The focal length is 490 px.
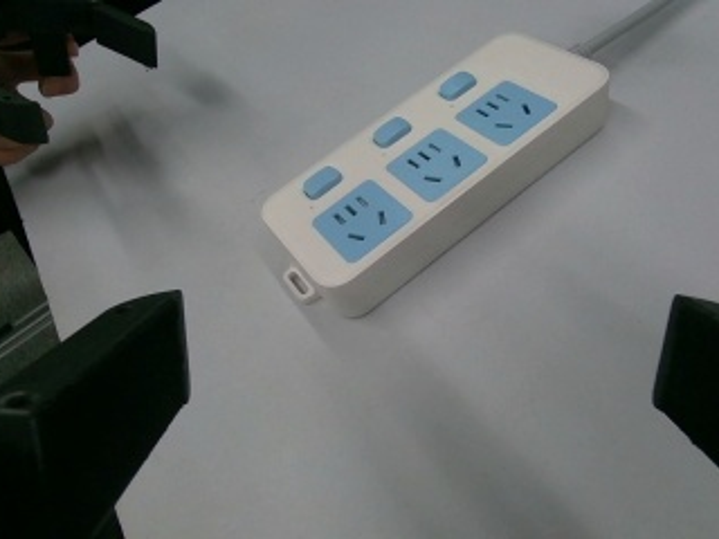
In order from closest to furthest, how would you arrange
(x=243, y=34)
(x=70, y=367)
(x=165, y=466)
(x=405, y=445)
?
(x=70, y=367), (x=405, y=445), (x=165, y=466), (x=243, y=34)

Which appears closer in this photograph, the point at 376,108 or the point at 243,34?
the point at 376,108

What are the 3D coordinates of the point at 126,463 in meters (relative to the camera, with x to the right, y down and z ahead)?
(-0.035, 0.029, 0.074)

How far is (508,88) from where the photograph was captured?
0.229 m

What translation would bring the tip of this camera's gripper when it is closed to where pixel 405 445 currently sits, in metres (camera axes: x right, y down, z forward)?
(0.006, 0.060, 0.070)

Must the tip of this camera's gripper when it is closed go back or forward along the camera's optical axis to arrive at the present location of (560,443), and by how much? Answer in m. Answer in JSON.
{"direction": "forward", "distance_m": 0.055}

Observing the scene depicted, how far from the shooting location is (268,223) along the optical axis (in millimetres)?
228

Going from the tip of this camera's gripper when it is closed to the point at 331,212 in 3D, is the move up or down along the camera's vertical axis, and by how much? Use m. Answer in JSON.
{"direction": "up", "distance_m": 0.032}

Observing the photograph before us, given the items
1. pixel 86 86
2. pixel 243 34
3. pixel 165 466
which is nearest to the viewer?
pixel 165 466

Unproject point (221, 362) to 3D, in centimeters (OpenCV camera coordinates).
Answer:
(-6.4, 4.3, 22.8)

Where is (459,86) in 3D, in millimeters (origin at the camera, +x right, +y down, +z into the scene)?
(49, -90, 238)

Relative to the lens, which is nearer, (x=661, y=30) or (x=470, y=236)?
(x=470, y=236)

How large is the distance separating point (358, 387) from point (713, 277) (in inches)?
5.66

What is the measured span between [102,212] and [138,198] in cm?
2.6

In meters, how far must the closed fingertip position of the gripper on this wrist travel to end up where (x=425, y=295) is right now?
0.105

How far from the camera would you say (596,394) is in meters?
0.172

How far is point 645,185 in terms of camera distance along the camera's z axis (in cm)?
21.3

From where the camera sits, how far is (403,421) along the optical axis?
18.7 cm

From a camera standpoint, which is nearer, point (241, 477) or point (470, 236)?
point (241, 477)

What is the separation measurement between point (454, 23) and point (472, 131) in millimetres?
145

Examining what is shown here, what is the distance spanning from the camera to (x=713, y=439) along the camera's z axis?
79mm

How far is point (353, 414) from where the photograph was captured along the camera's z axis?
0.195 m

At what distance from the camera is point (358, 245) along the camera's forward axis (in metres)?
0.203

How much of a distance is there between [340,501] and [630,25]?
0.925ft

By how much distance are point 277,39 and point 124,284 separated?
0.743 ft

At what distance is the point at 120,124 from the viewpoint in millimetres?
380

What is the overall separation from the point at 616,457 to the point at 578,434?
0.013 m
